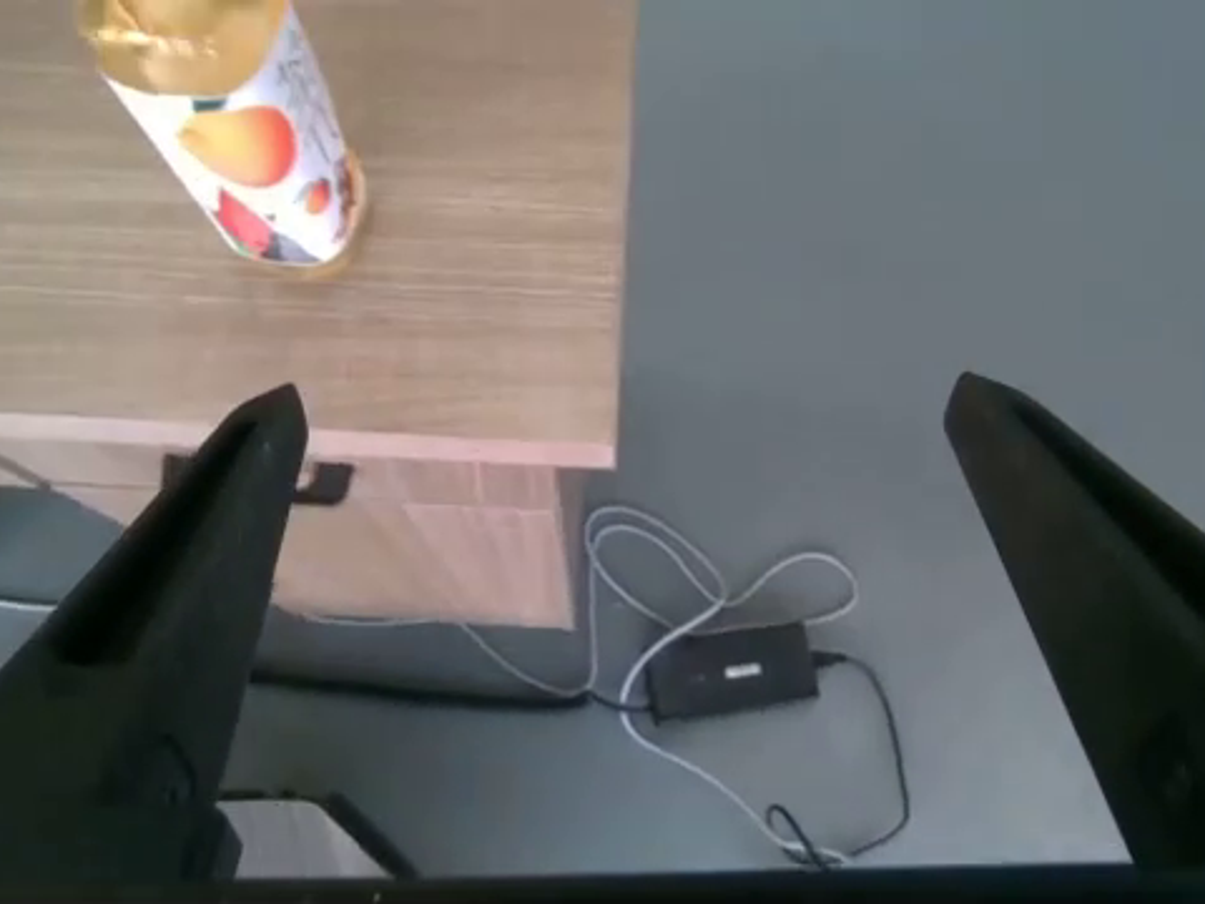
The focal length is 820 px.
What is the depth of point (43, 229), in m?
0.406
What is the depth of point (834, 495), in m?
1.125
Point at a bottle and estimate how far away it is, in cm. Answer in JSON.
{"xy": [204, 61], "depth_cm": 25.6}
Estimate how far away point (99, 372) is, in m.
0.375
